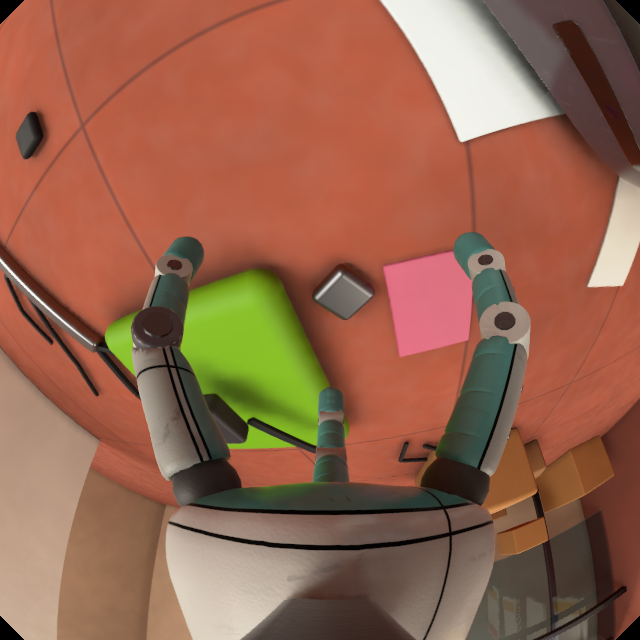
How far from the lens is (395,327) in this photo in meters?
0.300

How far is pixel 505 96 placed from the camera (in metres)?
0.126

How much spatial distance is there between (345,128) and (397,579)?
0.781 ft

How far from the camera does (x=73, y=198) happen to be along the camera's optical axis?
0.186 metres

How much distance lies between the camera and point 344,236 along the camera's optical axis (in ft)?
0.767

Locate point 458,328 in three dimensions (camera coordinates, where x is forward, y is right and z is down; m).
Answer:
(0.299, 0.174, 0.011)

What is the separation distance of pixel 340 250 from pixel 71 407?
3.277 feet

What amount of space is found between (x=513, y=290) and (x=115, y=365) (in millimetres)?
529

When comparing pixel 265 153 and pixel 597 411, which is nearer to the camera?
pixel 265 153

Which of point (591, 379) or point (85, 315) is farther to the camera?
point (591, 379)

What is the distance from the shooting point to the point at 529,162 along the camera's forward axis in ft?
0.540

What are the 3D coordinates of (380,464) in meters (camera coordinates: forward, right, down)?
(0.629, 0.165, 0.394)

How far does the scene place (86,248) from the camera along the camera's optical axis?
0.756 ft

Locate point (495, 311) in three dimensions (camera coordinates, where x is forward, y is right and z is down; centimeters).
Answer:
(6.1, 4.8, -0.2)

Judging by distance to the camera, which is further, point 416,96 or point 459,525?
point 416,96

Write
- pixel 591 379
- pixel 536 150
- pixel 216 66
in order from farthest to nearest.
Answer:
pixel 591 379 → pixel 536 150 → pixel 216 66

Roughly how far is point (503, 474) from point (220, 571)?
2.298 feet

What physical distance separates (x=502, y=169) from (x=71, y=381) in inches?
35.94

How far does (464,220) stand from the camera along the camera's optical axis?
0.704 ft

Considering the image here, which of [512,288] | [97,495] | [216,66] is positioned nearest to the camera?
[512,288]

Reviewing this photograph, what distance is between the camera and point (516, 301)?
2.39 inches

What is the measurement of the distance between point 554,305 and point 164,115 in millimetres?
516

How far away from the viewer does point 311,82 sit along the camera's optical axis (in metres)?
0.144
